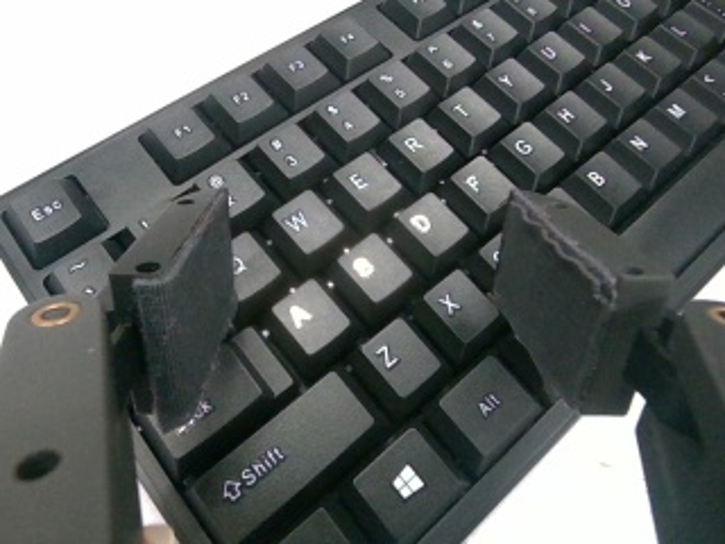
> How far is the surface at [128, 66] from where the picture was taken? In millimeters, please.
Approximately 159 mm
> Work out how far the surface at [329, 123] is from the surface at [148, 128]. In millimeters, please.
Approximately 47 mm
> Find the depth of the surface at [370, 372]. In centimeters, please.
Approximately 10.6 cm
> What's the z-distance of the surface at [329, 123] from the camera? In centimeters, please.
Approximately 13.0 cm
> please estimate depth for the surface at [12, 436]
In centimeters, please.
Approximately 4.7 cm
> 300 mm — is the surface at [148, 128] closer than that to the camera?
Yes
